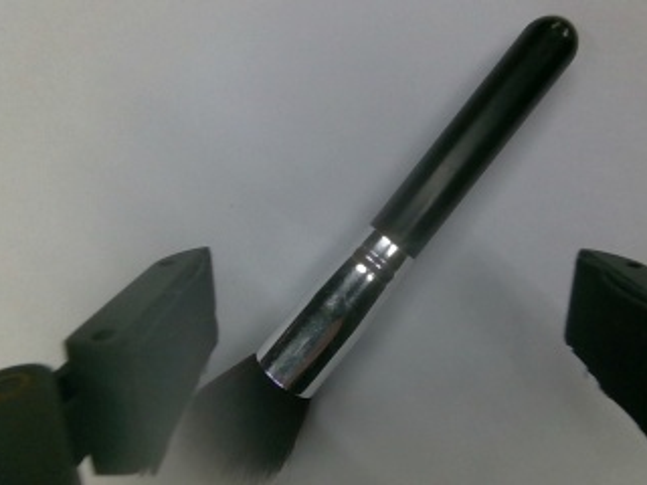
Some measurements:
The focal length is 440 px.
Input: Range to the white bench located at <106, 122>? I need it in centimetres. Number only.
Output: 14.9
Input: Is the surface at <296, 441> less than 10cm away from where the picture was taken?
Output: No
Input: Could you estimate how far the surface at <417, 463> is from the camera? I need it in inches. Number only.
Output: 5.5
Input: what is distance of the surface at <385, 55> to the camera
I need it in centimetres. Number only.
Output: 13.6
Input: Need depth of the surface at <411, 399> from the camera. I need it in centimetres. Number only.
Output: 13.9
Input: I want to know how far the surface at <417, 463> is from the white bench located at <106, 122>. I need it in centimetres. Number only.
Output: 15.1
